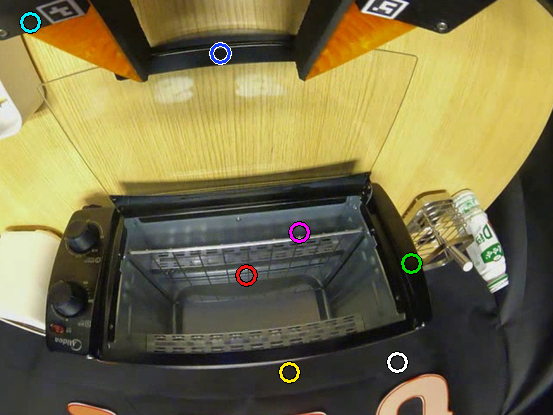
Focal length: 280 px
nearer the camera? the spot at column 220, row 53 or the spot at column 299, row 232 the spot at column 220, row 53
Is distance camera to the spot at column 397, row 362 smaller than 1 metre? yes
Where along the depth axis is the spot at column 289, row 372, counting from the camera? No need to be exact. 0.54 metres
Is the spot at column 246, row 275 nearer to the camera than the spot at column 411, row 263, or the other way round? the spot at column 411, row 263
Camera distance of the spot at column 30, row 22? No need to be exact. 0.04 metres
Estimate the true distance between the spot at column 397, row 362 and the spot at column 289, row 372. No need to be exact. 0.28 metres
